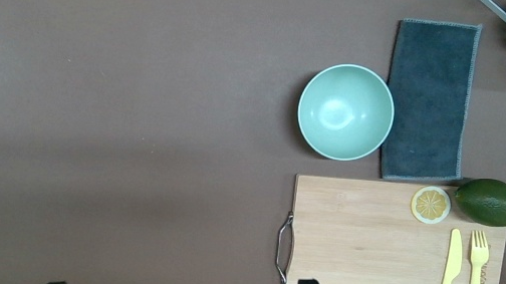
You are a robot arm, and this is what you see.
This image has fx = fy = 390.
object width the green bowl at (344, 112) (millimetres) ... 130
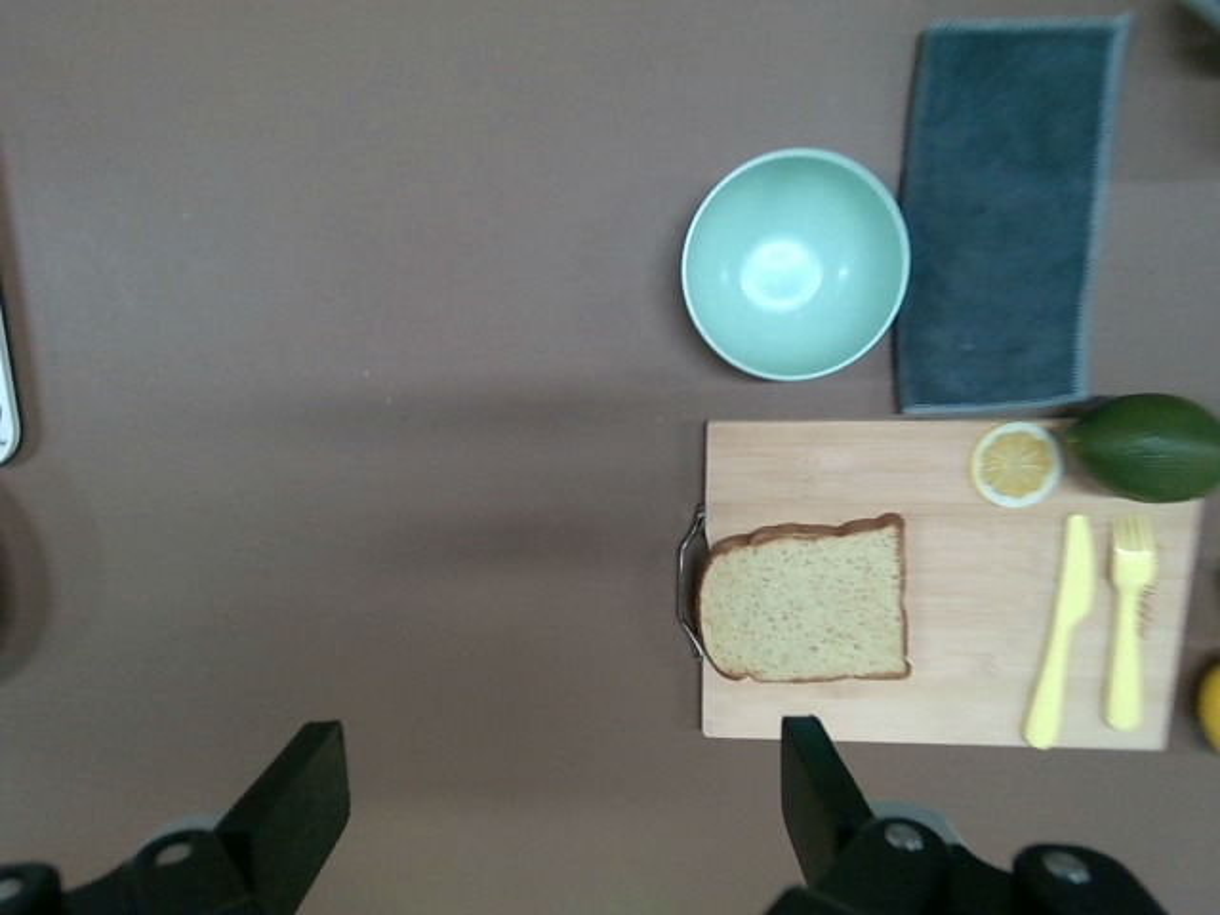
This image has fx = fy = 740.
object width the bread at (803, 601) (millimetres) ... 139
